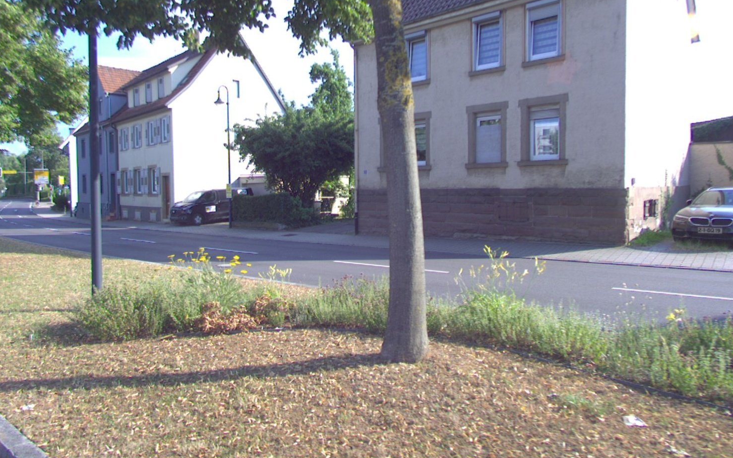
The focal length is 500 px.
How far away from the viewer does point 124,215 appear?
34.1m

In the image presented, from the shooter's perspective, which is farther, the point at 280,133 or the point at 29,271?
the point at 280,133

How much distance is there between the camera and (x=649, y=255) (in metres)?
12.2

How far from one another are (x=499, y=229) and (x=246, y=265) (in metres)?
7.94

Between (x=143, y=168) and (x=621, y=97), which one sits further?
(x=143, y=168)

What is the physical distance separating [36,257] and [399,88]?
11901 mm

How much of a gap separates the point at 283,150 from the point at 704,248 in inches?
643

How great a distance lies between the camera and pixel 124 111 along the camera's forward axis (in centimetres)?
3492

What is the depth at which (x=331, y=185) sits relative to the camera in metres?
28.1

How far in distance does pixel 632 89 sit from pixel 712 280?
6.22 m

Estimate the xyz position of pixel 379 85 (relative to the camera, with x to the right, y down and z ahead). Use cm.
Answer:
(10, -110, 386)

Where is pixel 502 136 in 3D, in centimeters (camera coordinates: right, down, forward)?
(407, -274, 1529)

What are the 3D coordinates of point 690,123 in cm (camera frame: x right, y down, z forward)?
(1261, -405, 2032)

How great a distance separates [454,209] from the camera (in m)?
16.4

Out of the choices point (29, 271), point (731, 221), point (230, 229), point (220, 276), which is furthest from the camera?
point (230, 229)

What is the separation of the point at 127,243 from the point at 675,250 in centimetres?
1730

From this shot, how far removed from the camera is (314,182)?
25.0 metres

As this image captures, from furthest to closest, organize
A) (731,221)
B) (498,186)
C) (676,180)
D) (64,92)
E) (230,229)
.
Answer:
(230,229) → (676,180) → (498,186) → (731,221) → (64,92)

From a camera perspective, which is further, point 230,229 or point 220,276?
point 230,229

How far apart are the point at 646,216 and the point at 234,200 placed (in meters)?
17.4

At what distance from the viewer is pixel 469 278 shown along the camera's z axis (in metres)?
9.39

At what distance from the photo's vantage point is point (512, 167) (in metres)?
15.1

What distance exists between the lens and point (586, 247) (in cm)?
1368
